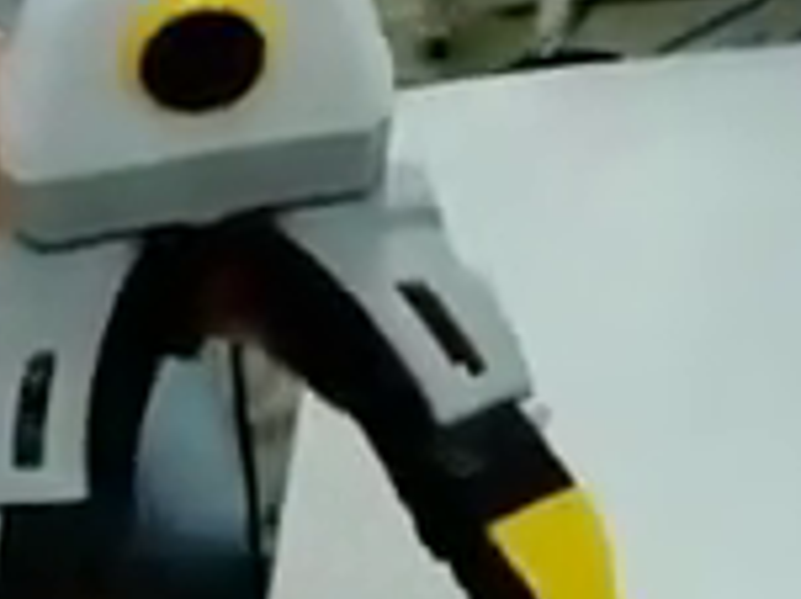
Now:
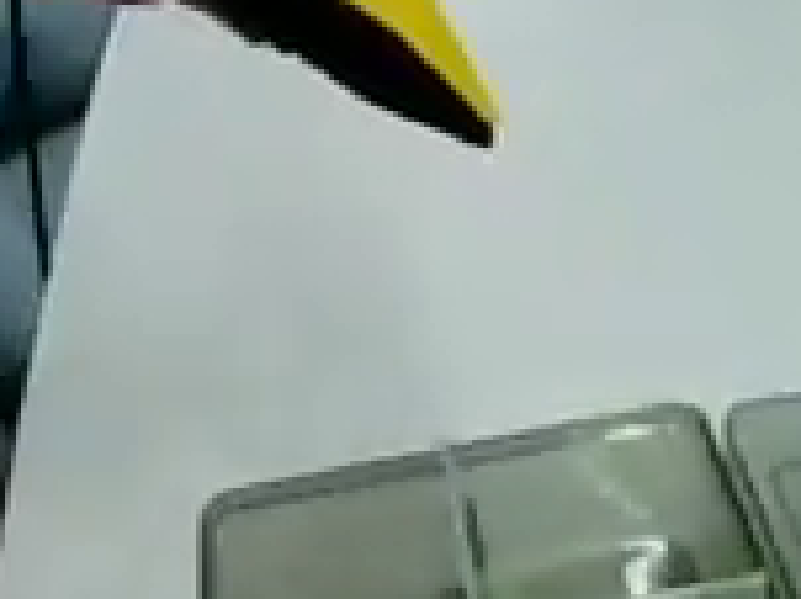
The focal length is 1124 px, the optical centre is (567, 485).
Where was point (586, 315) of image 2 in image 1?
out of view
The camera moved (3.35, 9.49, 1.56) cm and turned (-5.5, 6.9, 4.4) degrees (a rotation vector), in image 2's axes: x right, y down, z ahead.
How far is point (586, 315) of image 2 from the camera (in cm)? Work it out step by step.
Same point in image 1: out of view, so can't triangulate
Depth by eye ≈ 33.7 cm
